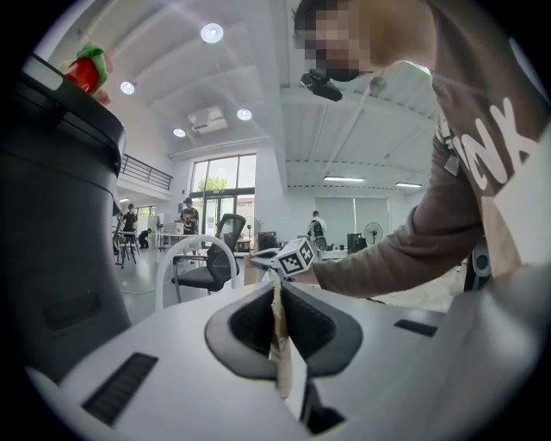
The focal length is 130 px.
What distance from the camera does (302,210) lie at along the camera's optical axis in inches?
196.91

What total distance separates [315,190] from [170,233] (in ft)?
16.144

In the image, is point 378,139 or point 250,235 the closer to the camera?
point 378,139

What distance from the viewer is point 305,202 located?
5.022m

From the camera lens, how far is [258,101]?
336.6 centimetres

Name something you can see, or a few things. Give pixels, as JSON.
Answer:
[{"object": "toothbrush", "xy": [277, 332]}]

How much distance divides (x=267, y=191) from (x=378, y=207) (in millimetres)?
4864

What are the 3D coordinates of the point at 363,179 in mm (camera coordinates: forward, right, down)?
(3155, 2433, -1118)

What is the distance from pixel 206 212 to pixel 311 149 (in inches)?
197.87

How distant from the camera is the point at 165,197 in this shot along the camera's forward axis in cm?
509.2

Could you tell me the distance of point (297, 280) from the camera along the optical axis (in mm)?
348

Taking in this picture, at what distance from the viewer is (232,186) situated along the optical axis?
5465 mm

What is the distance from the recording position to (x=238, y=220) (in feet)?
3.908

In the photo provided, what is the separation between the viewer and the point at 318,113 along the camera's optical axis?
1.616 metres

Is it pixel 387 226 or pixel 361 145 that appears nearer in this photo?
pixel 361 145

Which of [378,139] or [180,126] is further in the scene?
[180,126]

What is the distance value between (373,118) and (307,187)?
360.7 cm

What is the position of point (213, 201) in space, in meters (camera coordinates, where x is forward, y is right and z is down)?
(5.501, -2.862, -0.834)
